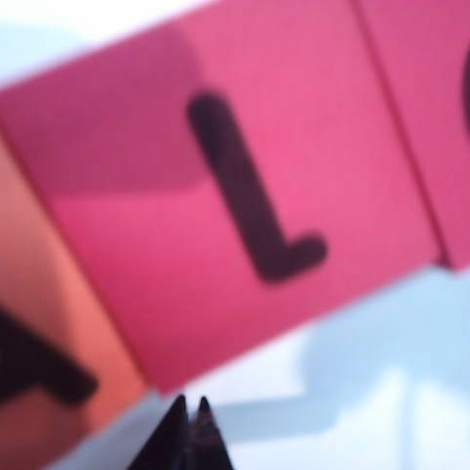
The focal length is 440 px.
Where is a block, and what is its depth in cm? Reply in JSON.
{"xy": [213, 159], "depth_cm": 6.8}
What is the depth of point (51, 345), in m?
0.067
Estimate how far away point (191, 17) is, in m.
0.064
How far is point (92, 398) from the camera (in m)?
0.069
